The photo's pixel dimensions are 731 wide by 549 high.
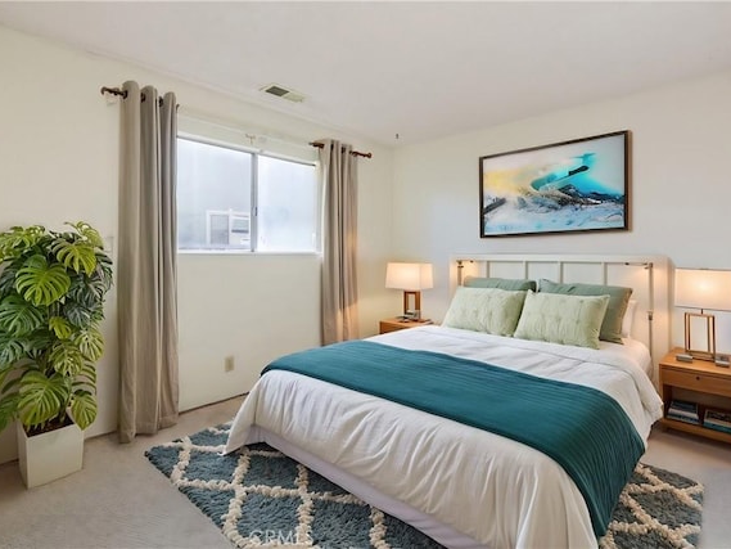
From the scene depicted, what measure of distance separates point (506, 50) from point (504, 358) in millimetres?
1855

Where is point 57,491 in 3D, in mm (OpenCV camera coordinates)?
(-1557, 1097, 2066)

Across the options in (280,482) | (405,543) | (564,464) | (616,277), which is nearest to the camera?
(564,464)

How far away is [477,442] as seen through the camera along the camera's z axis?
4.88ft

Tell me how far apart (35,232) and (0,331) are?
531 millimetres

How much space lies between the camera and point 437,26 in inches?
85.9

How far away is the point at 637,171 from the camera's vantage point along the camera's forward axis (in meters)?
3.02

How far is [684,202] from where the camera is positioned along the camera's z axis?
283 centimetres

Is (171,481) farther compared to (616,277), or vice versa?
(616,277)

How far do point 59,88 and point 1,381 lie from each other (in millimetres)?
1710

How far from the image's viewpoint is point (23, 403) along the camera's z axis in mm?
1990

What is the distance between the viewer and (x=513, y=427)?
4.89ft

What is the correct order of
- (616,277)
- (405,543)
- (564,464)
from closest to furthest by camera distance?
1. (564,464)
2. (405,543)
3. (616,277)

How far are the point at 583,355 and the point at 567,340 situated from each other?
0.26 meters

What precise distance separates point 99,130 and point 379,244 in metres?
2.75

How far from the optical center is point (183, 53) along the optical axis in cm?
254

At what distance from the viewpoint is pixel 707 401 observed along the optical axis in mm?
2708

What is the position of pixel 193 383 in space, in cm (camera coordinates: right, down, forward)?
(-131, 83, 308)

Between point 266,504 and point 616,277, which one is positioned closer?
point 266,504

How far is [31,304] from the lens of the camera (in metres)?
2.07

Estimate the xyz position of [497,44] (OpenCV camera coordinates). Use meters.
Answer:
(0.78, -1.35, 2.35)

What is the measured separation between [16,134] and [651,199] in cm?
419

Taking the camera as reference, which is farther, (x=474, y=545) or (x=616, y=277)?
(x=616, y=277)
